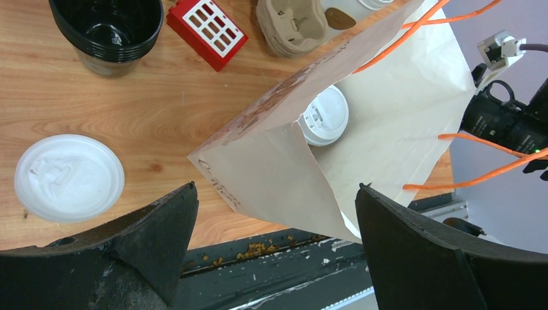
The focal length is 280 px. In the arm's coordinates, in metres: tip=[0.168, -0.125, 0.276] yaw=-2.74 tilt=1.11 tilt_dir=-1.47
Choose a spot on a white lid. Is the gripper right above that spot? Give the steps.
White lid: at (69, 171)
Where the gripper would land: (173, 192)
Gap right in the image ≈ -0.115 m
Gap up in the image ≈ 0.019 m
Image right, in the arm's axes = (cos(yaw), sin(yaw)) = (cos(-2.74), sin(-2.74)) = (-0.920, -0.391)
Image up, in the arm's axes = (-sin(yaw), cos(yaw)) = (0.391, -0.920)
Move = gap right * image right + gap up * image up = -0.115 * (-0.920, -0.391) + 0.019 * (0.391, -0.920) = (0.113, 0.027) m
Target = tip + move = (0.168, -0.125) + (0.113, 0.027) = (0.281, -0.098) m
Length of the move = sqrt(0.113^2 + 0.027^2) = 0.116 m
Lined up (within 0.02 m)? 0.116 >= 0.02, so no
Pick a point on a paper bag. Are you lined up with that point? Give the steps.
Paper bag: at (286, 184)
Where the gripper would land: (173, 192)
Gap right in the image ≈ 0.043 m
Gap up in the image ≈ 0.006 m
Image right, in the arm's axes = (cos(yaw), sin(yaw)) = (cos(-2.74), sin(-2.74)) = (-0.920, -0.391)
Image up, in the arm's axes = (-sin(yaw), cos(yaw)) = (0.391, -0.920)
Move = gap right * image right + gap up * image up = 0.043 * (-0.920, -0.391) + 0.006 * (0.391, -0.920) = (-0.037, -0.022) m
Target = tip + move = (0.168, -0.125) + (-0.037, -0.022) = (0.131, -0.147) m
Length of the move = sqrt((-0.037)^2 + (-0.022)^2) = 0.043 m
Lined up (within 0.02 m)? 0.043 >= 0.02, so no
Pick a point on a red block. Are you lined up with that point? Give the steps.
Red block: at (198, 20)
Where the gripper would land: (173, 192)
Gap right in the image ≈ 0.009 m
Gap up in the image ≈ 0.234 m
Image right, in the arm's axes = (cos(yaw), sin(yaw)) = (cos(-2.74), sin(-2.74)) = (-0.920, -0.391)
Image up, in the arm's axes = (-sin(yaw), cos(yaw)) = (0.391, -0.920)
Move = gap right * image right + gap up * image up = 0.009 * (-0.920, -0.391) + 0.234 * (0.391, -0.920) = (0.083, -0.219) m
Target = tip + move = (0.168, -0.125) + (0.083, -0.219) = (0.251, -0.344) m
Length of the move = sqrt(0.083^2 + (-0.219)^2) = 0.234 m
Lined up (within 0.02 m)? 0.234 >= 0.02, so no
